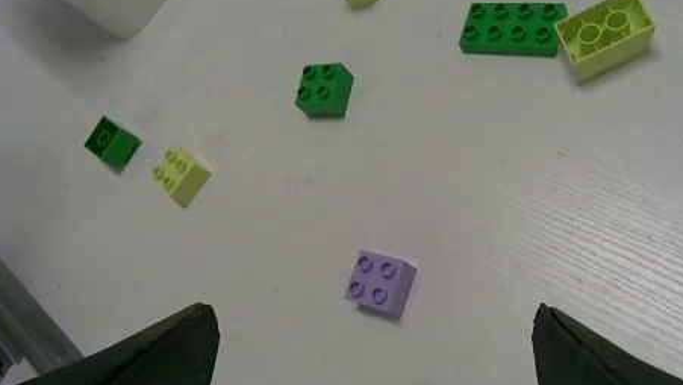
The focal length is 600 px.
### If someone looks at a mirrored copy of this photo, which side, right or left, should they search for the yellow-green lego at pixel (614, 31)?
Left

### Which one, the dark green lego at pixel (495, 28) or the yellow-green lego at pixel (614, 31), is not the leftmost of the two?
The yellow-green lego

